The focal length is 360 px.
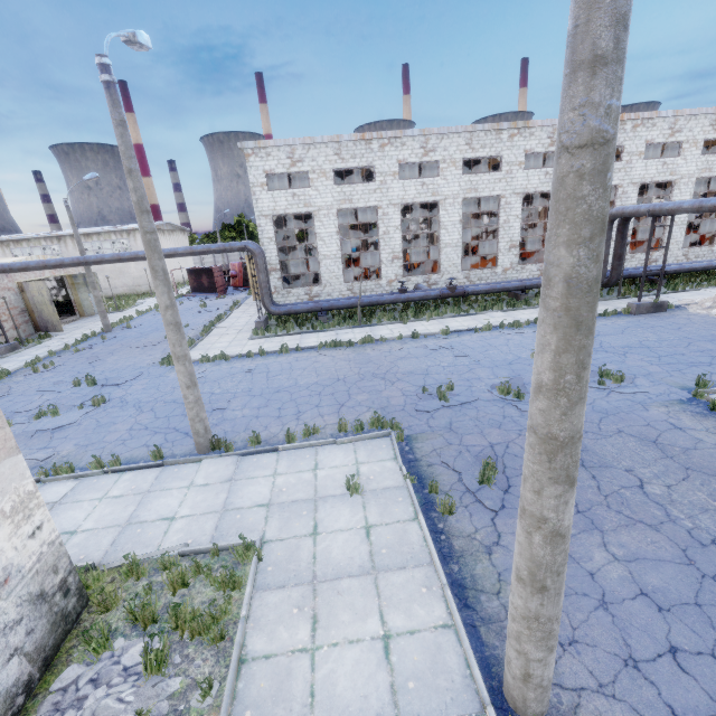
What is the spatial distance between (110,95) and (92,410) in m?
10.5

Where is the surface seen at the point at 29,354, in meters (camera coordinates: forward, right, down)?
(22.03, -20.21, -0.24)

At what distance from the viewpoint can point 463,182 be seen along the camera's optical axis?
995 inches

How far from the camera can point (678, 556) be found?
5750 mm

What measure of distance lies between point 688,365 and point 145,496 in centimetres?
1713

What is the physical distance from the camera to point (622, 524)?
21.1ft

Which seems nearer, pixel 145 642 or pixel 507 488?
pixel 145 642

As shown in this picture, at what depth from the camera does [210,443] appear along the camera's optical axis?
974 cm

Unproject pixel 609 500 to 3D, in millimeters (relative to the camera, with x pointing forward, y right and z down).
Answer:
(6973, 4892, 2778)

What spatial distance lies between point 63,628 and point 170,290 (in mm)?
6454

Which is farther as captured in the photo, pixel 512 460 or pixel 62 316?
pixel 62 316

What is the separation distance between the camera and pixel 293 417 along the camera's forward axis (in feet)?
37.0

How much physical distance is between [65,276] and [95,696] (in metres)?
37.4

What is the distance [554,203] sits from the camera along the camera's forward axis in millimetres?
2457

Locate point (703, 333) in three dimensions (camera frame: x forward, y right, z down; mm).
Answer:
(15164, 14619, -1019)

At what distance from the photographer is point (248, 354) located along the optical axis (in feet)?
56.8

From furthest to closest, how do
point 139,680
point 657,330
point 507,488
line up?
point 657,330, point 507,488, point 139,680

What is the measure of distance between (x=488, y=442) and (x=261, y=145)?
2312 cm

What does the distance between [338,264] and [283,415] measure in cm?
1711

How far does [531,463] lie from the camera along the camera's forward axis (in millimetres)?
3092

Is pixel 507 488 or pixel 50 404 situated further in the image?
pixel 50 404

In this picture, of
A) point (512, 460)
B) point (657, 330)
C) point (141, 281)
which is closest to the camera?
point (512, 460)

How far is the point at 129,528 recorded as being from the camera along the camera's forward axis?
7387mm
